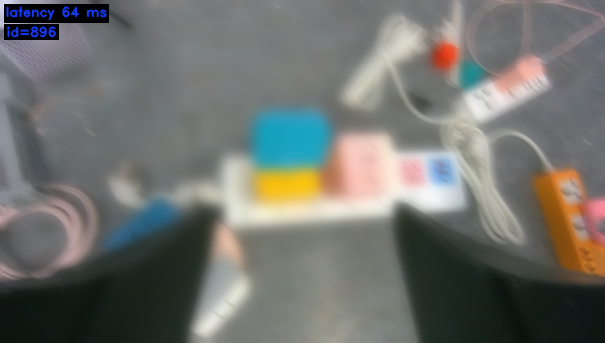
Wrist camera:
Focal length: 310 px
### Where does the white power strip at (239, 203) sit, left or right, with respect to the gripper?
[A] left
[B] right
[A]

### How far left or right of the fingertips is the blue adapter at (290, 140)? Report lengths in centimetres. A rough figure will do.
1 cm left

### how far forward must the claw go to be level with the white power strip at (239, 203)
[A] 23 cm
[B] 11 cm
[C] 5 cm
[B]

